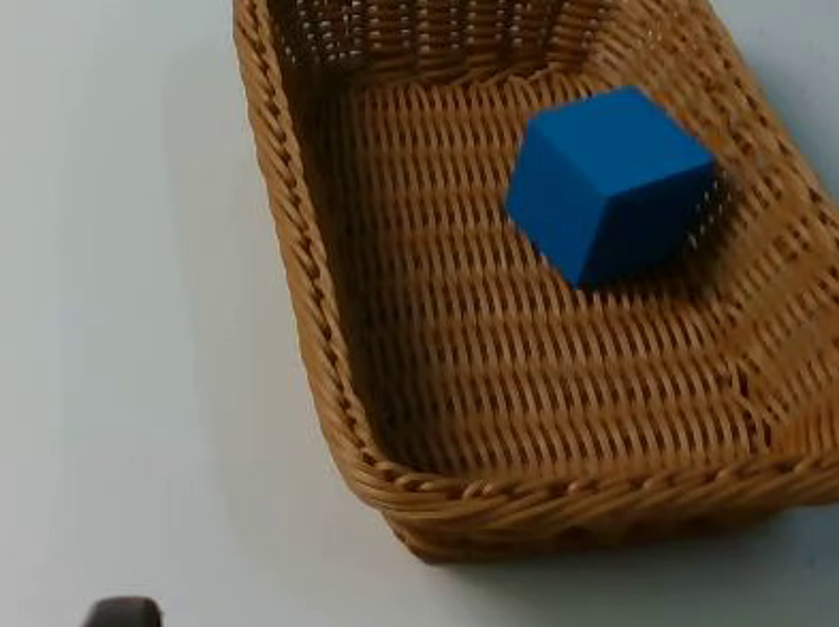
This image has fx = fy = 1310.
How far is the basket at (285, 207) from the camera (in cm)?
48.8
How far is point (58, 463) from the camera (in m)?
0.473
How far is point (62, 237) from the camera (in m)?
0.547
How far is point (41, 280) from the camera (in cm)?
53.1
